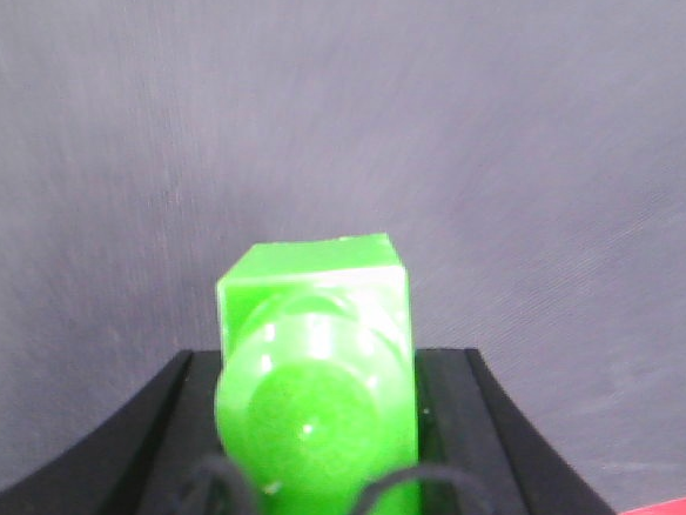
I'd like the distance from the camera to the point at (473, 146). In mm, please. Answer in a sentence.
Answer:
The camera is 277 mm from the point at (473, 146).
distance from camera to the point at (12, 449) (mm)? Tell me briefly.
Answer:
Maybe 235 mm.
dist the point at (81, 476) to the point at (610, 186) (mm)? Tell me briefly.
Answer:
264 mm
How far away from the viewer does the point at (610, 186) sit (mm)? Tell me briefly.
Answer:
Somewhere near 276 mm.
Work out how far the point at (116, 472) is from the camera's viewpoint. In mm, please. Answer in a sentence.
Answer:
It's 73 mm away.
Camera-wise, the point at (355, 211) or the point at (81, 476), which is closer? Tell me briefly.
Answer:
The point at (81, 476).
For this image, determine the depth of the point at (303, 306). In mm, please. Tell me briefly.
Answer:
Roughly 89 mm from the viewpoint.
